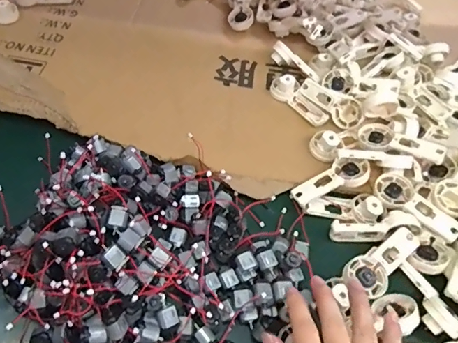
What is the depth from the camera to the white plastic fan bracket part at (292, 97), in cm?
56.5
